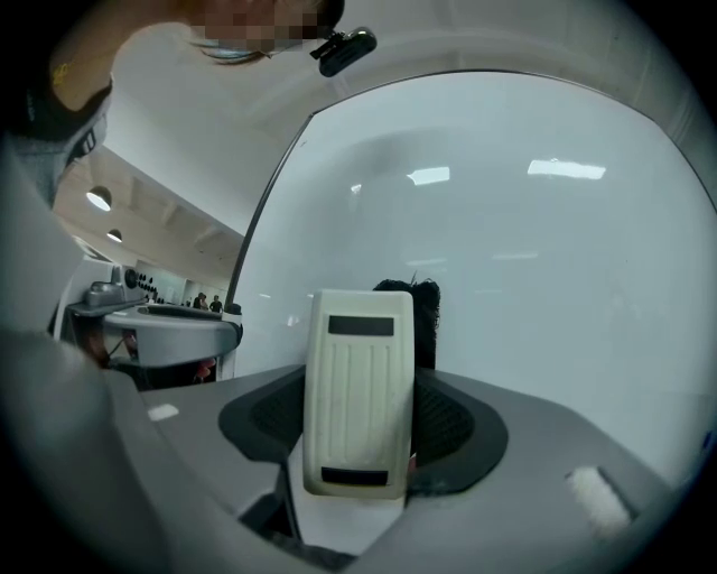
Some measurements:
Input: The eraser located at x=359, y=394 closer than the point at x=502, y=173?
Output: yes
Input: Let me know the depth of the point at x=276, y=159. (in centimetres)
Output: ~200.0 centimetres
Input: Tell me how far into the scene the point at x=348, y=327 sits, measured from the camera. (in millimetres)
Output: ~82 millimetres
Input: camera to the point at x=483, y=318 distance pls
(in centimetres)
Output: ~9.4 centimetres
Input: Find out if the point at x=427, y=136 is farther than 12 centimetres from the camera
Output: yes
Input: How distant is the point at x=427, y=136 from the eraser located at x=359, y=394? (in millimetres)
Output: ~261 millimetres
